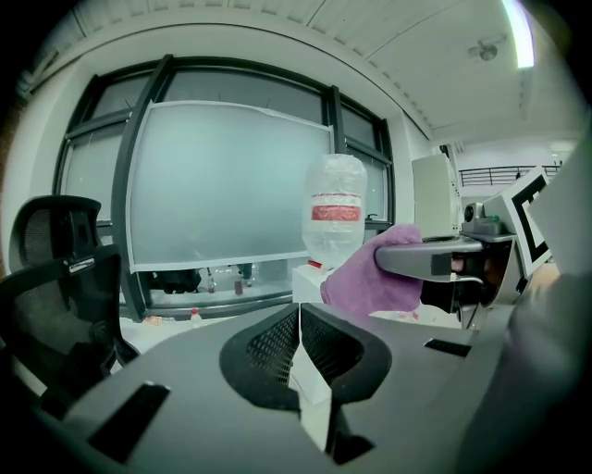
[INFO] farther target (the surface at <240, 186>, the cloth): the surface at <240, 186>
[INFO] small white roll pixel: no small white roll visible
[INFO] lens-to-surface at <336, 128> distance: 110.0 cm
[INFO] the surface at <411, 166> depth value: 126.8 cm
